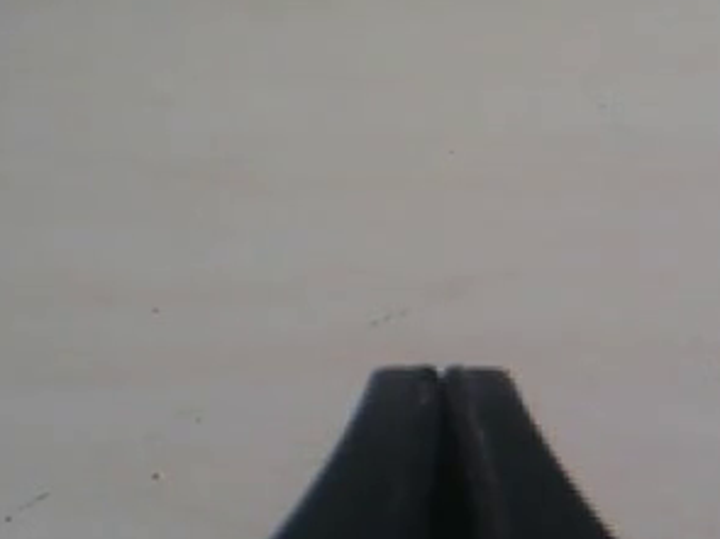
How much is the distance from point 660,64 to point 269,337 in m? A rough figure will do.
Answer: 0.22 metres
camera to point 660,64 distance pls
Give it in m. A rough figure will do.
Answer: 0.50 metres
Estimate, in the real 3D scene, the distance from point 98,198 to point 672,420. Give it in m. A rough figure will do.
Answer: 0.21 metres
